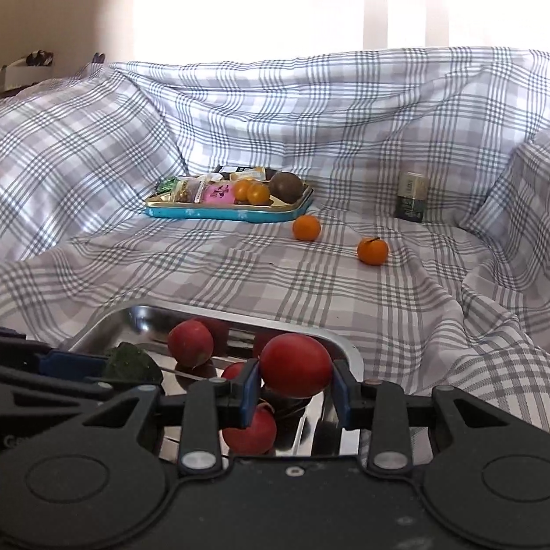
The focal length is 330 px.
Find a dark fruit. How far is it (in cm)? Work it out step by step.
Position in the image: (294, 362)
Endpoints: (259, 365), (332, 365)
Span in pixels = 332 - 259 = 73 px
Physical span ≈ 3.1 cm
Distance = focal length × physical span / span in pixels = 330 × 3.1 / 73 = 14.0 cm
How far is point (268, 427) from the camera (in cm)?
20.1
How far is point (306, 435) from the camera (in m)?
0.224
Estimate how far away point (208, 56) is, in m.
0.592
